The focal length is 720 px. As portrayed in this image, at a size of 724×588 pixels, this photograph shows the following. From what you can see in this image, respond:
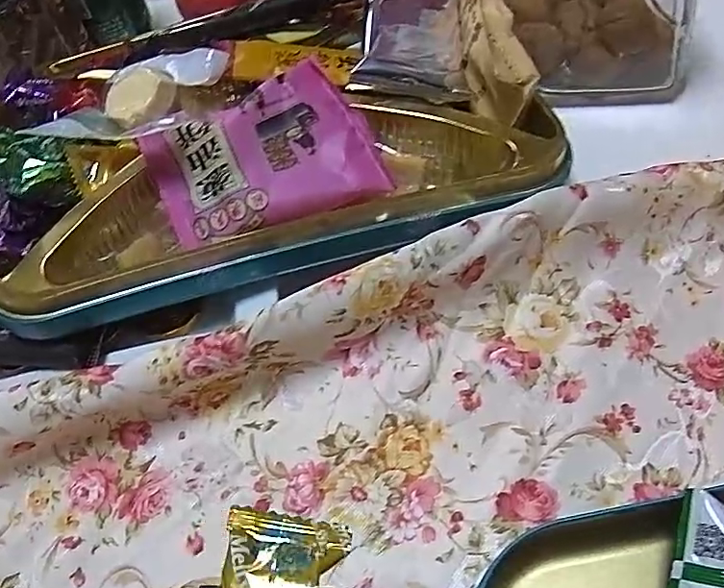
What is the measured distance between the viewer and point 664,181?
322 millimetres

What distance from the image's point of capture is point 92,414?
291 mm

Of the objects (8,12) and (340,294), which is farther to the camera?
(8,12)

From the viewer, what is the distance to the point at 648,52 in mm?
390

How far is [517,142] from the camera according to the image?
337mm

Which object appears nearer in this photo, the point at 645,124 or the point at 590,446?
the point at 590,446

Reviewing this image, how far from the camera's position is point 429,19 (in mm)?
391

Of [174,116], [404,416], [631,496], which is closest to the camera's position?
[631,496]

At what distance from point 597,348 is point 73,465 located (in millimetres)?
248

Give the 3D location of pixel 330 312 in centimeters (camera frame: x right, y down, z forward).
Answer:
(-1.3, 0.8, 29.9)

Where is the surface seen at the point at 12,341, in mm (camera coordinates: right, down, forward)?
(-171, 19, 325)

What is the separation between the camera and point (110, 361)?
1.077ft

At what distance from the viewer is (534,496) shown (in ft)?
0.90

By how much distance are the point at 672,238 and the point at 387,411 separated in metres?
0.17

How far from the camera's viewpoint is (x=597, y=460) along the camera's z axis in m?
0.28

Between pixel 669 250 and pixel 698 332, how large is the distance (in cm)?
4.5

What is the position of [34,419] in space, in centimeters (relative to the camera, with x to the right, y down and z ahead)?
(-14.1, 5.1, 28.4)

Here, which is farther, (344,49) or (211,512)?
(344,49)

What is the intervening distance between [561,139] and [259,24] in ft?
0.57

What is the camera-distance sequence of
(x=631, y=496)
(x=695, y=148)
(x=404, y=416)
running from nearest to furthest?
(x=631, y=496) → (x=404, y=416) → (x=695, y=148)

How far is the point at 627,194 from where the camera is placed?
0.32 meters

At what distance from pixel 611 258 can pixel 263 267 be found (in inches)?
6.42

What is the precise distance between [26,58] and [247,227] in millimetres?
243
